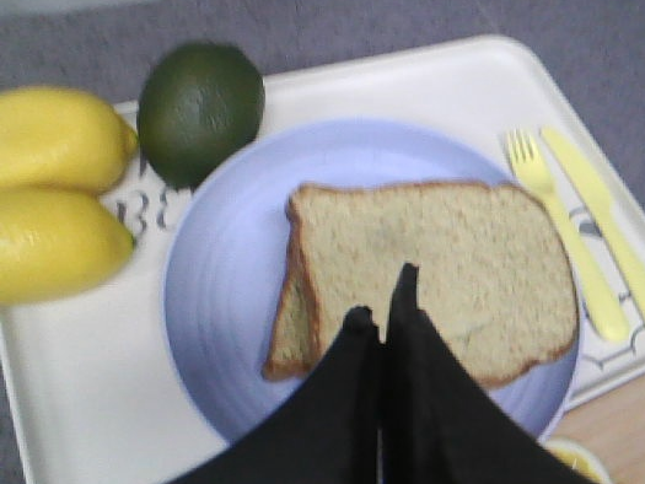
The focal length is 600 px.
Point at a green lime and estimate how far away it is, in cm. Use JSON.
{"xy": [199, 113], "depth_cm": 31.3}
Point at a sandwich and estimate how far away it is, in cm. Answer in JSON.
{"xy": [433, 277], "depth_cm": 29.2}
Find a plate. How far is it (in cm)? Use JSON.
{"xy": [227, 280], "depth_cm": 33.4}
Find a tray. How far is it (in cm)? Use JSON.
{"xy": [74, 377], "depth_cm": 29.5}
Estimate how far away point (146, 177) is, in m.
0.352
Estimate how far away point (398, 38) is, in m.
0.452
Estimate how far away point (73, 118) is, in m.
0.296
